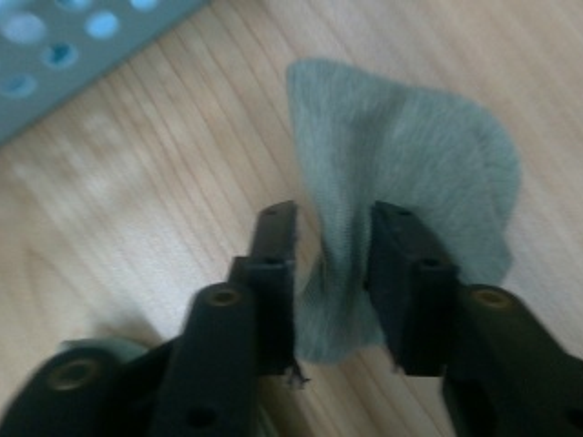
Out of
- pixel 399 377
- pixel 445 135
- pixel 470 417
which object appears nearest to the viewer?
pixel 470 417

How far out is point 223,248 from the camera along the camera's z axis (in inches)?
5.20

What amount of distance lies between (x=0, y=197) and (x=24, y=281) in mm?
29

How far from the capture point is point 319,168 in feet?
0.298

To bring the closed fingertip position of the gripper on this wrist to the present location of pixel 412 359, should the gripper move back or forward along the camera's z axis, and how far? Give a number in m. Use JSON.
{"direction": "back", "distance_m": 0.036}

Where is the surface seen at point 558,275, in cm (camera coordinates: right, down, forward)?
(9.0, 1.9, 13.2)

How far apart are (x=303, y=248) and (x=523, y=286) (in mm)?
77

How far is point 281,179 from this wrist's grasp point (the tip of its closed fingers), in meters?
0.032

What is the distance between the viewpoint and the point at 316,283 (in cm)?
9.8

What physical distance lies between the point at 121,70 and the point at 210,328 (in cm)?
11.0

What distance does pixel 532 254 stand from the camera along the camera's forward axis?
0.132 m

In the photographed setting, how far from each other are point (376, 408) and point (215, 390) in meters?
0.096

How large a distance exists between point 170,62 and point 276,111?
40 millimetres

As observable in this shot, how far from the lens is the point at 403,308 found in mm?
75

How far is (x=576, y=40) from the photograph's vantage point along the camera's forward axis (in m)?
0.136

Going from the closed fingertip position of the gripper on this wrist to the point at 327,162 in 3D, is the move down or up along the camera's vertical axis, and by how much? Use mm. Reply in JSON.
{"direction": "up", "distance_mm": 19}

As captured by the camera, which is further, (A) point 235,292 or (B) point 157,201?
(B) point 157,201

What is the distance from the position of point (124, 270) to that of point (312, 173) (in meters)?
0.077

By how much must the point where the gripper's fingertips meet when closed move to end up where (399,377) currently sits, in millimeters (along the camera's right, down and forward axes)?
(26, 46, 17)

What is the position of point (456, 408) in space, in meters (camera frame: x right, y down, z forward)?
(0.029, 0.033, 0.069)

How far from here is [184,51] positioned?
0.136 meters

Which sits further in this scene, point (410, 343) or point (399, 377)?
point (399, 377)

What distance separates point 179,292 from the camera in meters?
0.131

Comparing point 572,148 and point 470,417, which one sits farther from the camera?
point 572,148

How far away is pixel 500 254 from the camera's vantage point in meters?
0.097

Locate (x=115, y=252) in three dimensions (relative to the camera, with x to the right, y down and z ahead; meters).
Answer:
(-0.059, 0.011, 0.132)

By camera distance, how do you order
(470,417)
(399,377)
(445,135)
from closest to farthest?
(470,417)
(445,135)
(399,377)
